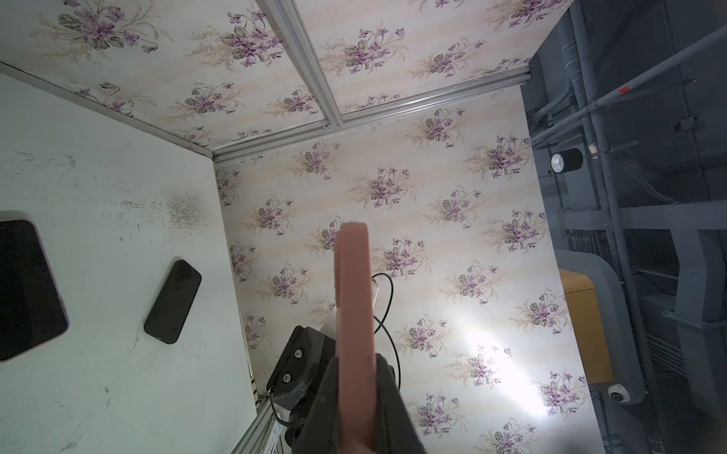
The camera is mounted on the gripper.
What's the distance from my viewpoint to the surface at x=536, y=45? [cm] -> 64.9 cm
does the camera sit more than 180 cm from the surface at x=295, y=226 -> no
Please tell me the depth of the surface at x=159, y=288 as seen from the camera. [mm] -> 504 mm
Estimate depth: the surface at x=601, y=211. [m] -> 2.127 m
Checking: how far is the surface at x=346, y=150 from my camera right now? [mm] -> 806 mm
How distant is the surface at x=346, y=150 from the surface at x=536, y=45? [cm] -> 55.7 cm
